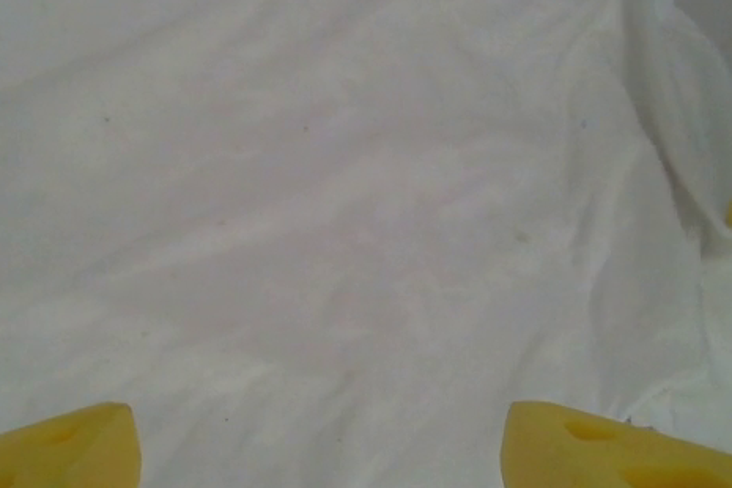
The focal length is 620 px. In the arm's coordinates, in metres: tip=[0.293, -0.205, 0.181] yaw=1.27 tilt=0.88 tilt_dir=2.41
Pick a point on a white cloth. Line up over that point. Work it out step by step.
White cloth: pixel (315, 145)
Going straight down, the gripper lands at: (126, 424)
Offset right in the image: about 0.077 m
Offset up in the image: about 0.126 m
Image right, in the arm's axes = (cos(yaw), sin(yaw)) = (cos(1.27), sin(1.27)) = (0.296, 0.955)
Image up, in the arm's axes = (-sin(yaw), cos(yaw)) = (-0.955, 0.296)
Move = offset right * image right + offset up * image up = 0.077 * (0.296, 0.955) + 0.126 * (-0.955, 0.296) = (-0.098, 0.111) m
Target = tip + move = (0.293, -0.205) + (-0.098, 0.111) = (0.195, -0.094) m
Length of the move = sqrt((-0.098)^2 + 0.111^2) = 0.148 m
Lined up before moving (within 0.02 m)? 0.148 >= 0.02, so no
